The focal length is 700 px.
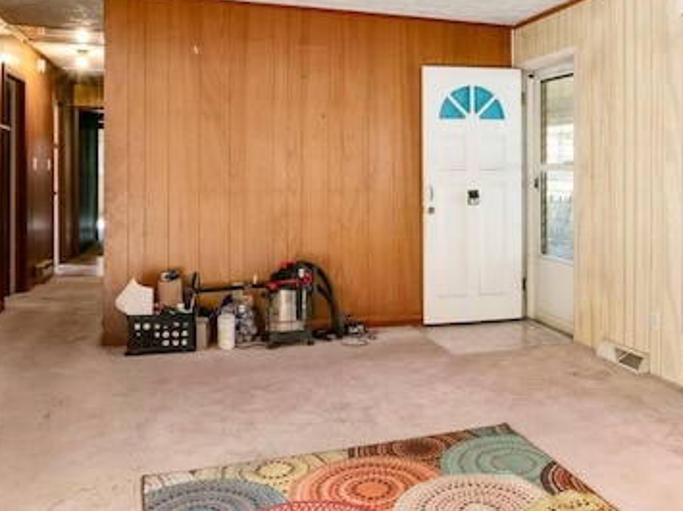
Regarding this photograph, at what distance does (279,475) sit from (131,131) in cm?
306

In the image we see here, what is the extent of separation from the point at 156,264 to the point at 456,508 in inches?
130

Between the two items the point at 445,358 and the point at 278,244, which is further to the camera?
the point at 278,244

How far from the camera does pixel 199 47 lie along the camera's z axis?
514cm

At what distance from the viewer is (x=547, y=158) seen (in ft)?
17.8

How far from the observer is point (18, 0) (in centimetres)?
548

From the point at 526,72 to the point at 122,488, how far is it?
4.20 metres

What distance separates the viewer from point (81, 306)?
692 centimetres

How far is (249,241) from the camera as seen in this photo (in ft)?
17.6

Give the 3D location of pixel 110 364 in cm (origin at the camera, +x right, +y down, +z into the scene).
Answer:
(-142, 67, 477)

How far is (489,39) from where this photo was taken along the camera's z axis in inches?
219

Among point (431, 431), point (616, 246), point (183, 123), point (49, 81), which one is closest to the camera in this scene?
point (431, 431)

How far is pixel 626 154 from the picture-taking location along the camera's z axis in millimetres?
4162

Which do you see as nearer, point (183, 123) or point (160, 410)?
point (160, 410)

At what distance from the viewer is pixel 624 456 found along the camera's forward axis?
2882 millimetres

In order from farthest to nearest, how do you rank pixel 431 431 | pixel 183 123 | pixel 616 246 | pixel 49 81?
pixel 49 81
pixel 183 123
pixel 616 246
pixel 431 431

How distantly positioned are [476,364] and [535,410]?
94 cm

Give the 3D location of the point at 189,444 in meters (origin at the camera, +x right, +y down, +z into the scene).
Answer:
(-0.65, 0.82, 3.31)

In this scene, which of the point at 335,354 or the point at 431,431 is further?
the point at 335,354

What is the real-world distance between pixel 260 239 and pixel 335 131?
1.00 metres

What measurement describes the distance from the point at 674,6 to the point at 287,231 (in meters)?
3.14

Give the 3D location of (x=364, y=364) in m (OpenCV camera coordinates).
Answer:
(0.16, 0.68, 4.54)

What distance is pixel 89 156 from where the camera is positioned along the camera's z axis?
12928 millimetres
